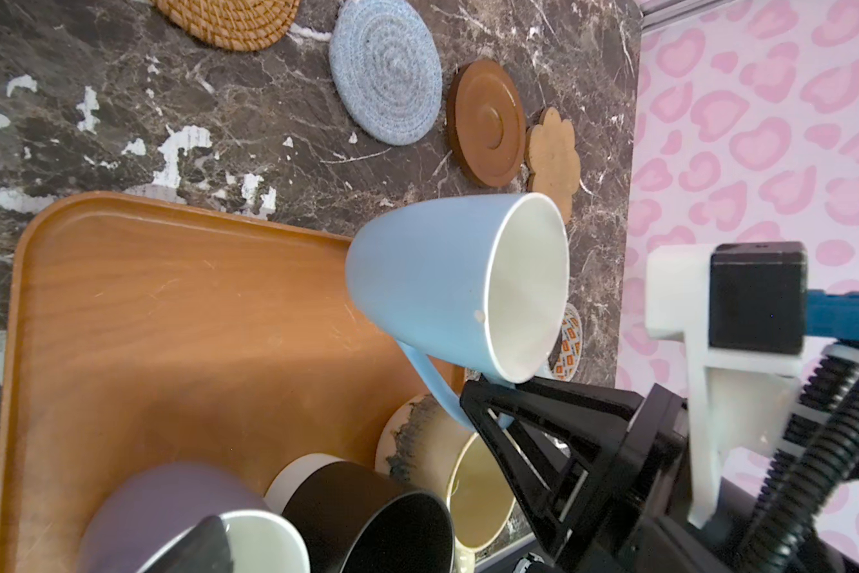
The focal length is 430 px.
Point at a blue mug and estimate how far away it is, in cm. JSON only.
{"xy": [432, 282], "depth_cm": 19.3}
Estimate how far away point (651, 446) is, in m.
0.17
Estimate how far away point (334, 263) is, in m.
0.31
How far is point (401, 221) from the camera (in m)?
0.22
